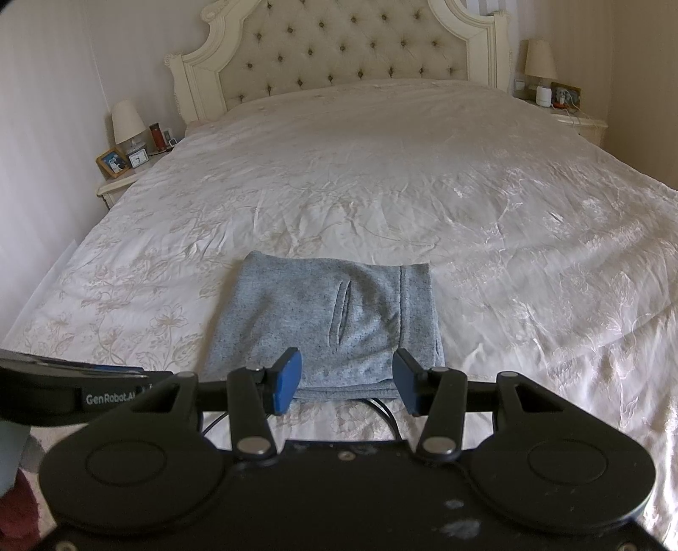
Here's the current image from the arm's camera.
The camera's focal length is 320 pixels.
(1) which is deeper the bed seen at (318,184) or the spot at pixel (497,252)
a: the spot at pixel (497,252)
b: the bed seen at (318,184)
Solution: b
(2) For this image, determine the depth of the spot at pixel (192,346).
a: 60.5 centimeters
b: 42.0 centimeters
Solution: b
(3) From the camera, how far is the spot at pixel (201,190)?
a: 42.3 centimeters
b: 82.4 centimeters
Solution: b
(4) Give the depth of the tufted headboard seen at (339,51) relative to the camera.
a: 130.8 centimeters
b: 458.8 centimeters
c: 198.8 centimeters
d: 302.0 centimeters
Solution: a
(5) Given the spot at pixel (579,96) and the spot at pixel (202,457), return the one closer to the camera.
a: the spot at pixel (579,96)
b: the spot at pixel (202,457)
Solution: b
